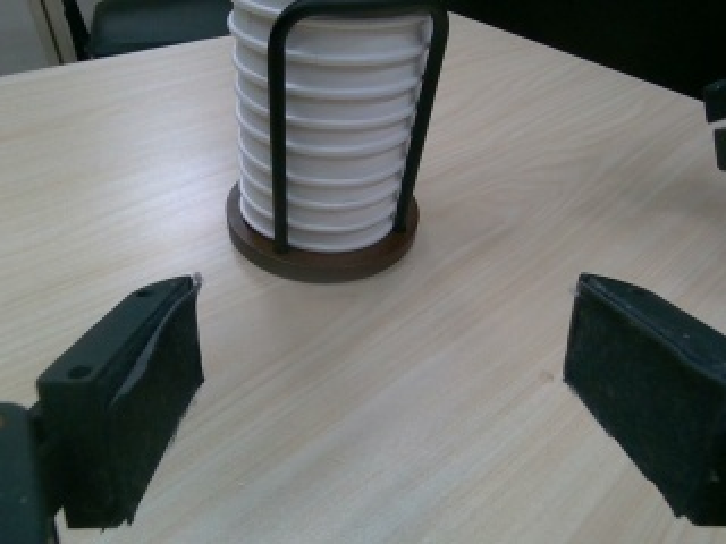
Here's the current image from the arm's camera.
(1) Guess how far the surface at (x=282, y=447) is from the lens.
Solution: about 18.4 centimeters
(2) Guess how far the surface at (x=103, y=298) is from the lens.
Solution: about 22.8 centimeters
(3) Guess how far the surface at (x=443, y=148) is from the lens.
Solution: about 36.2 centimeters
